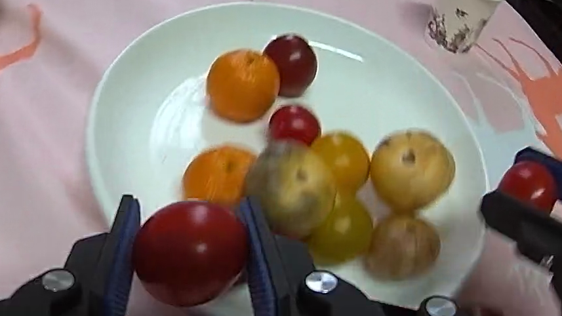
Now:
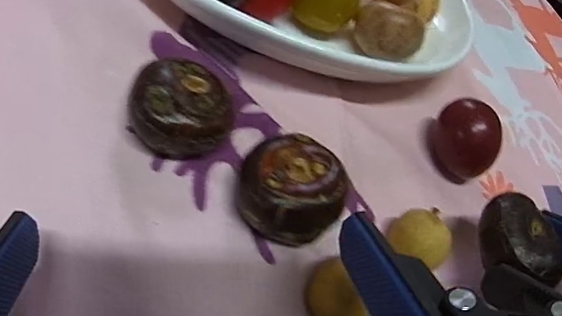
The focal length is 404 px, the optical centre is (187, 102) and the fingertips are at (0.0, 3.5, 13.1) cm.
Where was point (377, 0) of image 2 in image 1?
[393, 217]
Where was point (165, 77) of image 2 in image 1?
out of view
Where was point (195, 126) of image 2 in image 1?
out of view
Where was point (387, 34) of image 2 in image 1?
[402, 267]
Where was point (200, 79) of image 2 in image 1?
out of view
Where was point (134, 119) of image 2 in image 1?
out of view
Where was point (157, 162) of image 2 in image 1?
out of view
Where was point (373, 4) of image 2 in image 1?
[388, 225]
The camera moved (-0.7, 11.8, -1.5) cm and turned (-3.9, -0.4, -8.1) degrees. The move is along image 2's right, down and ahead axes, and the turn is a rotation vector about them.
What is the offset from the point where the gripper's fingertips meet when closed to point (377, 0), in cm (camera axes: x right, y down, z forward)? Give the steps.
Match in image 1: (393, 217)
Lens distortion: too large to triangulate
Depth ≈ 19.3 cm
Right of the camera ≈ 10.1 cm
Down from the camera ≈ -5.4 cm
Offset = (right, down, depth) − fingertips = (10.1, -5.4, 19.3) − (0.0, 3.5, 13.1) = (10.1, -8.9, 6.2) cm
If I closed now, would that point be between the fingertips? no
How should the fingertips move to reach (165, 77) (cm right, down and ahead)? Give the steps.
Match in image 1: out of view, so can't triangulate
Depth ≈ 15.3 cm
Right of the camera = (x − centre x) × depth ÷ focal length = (165 − 187) × 15.3 ÷ 404 = -0.8 cm
Down from the camera = (y − centre y) × depth ÷ focal length = (77 − 102) × 15.3 ÷ 404 = -0.9 cm
Offset = (right, down, depth) − fingertips = (-0.8, -0.9, 15.3) − (0.0, 3.5, 13.1) = (-0.8, -4.4, 2.2) cm
If I closed now, would that point be between the fingertips? no
